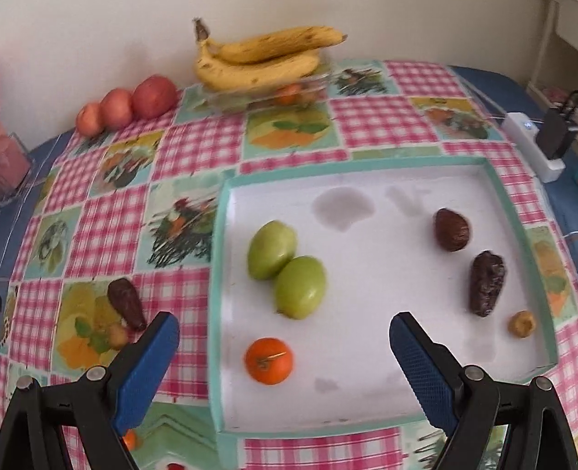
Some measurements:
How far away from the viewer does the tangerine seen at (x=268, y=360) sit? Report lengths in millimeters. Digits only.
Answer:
176
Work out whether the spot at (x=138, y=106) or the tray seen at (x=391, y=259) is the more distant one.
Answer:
spot at (x=138, y=106)
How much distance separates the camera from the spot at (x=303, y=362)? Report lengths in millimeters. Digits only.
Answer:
201
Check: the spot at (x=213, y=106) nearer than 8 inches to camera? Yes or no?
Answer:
No
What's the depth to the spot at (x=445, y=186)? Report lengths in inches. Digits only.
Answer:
10.4
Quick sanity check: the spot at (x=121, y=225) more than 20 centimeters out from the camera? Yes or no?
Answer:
Yes
